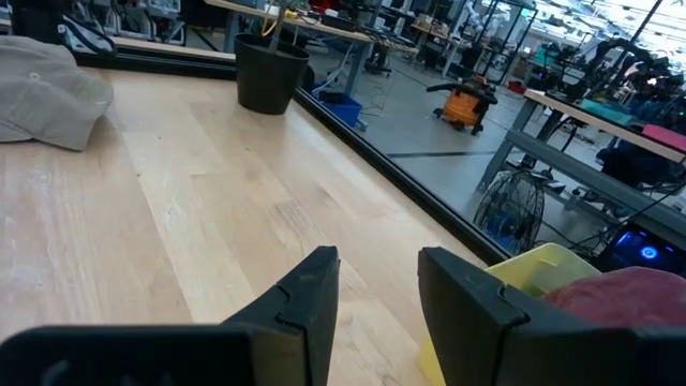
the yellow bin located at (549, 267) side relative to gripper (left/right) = right
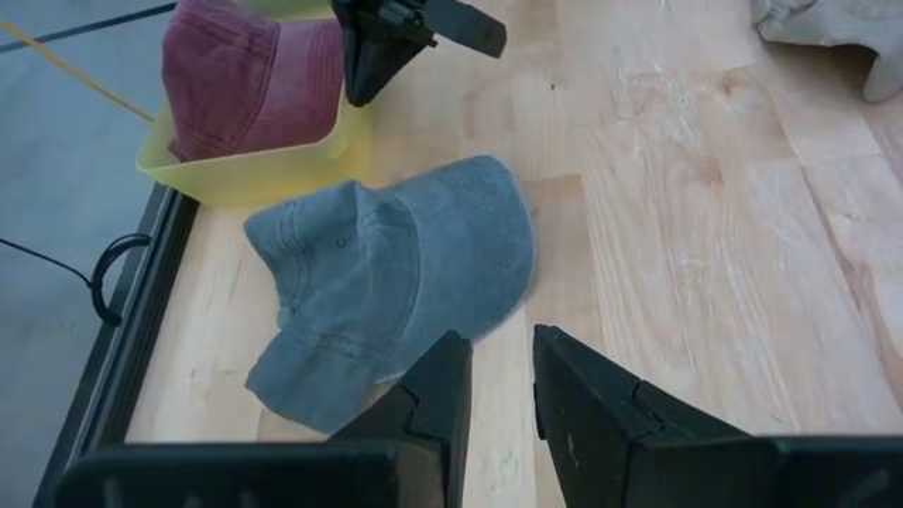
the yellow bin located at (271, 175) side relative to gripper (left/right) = left
